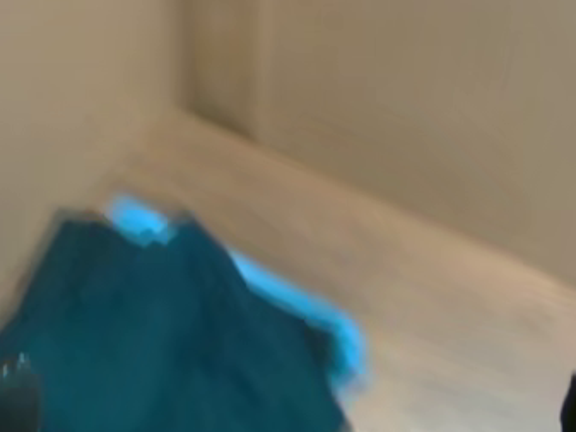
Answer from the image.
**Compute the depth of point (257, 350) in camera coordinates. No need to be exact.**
Roughly 41 cm.

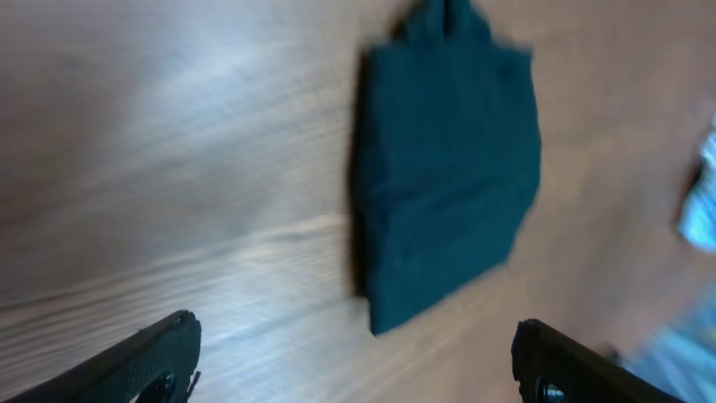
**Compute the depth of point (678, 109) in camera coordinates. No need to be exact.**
Roughly 52 cm.

